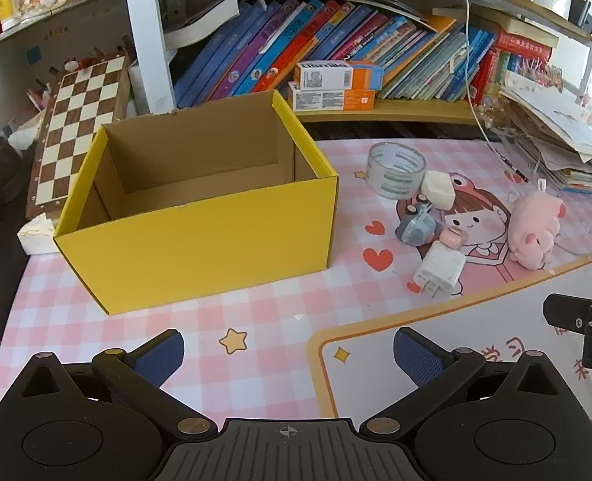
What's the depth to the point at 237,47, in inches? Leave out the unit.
18.5
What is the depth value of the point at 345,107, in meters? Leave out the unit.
0.526
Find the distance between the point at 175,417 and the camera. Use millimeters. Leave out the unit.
61
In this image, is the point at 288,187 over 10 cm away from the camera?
yes
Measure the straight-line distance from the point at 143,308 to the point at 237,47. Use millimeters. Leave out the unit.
435
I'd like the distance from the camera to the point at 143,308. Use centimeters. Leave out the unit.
29.9
